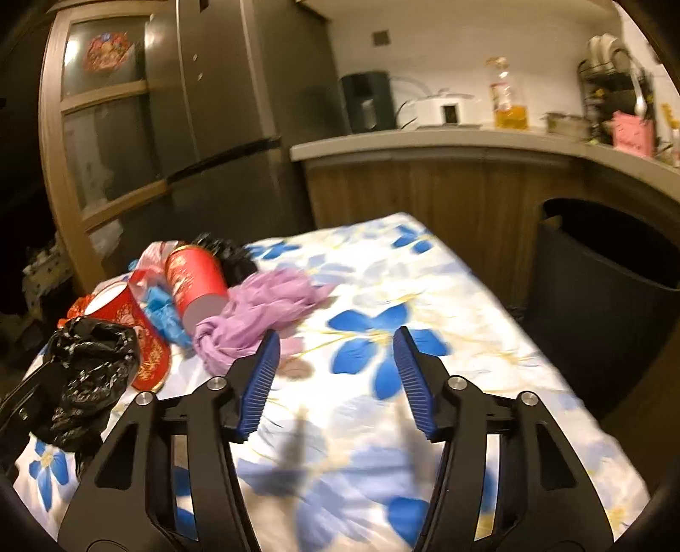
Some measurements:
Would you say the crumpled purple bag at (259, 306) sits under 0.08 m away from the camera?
no
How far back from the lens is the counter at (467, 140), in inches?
23.6 in
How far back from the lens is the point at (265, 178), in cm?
80.0 cm
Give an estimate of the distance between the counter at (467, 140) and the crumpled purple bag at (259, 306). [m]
0.712 m
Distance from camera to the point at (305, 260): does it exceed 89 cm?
no
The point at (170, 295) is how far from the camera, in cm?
25.6 cm
